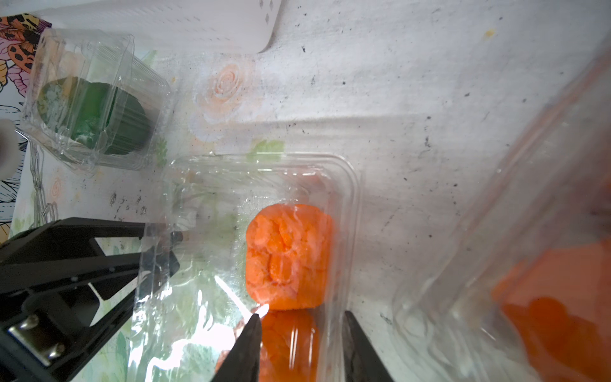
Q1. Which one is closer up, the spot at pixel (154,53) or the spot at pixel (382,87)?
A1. spot at pixel (382,87)

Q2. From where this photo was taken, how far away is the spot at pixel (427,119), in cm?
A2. 14.0

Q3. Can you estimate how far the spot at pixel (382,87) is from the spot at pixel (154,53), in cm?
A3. 29.3

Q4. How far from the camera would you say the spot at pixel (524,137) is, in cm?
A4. 11.9

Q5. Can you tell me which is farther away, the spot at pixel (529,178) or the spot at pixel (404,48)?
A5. spot at pixel (404,48)

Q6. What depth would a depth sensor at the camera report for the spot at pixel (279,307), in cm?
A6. 13.2

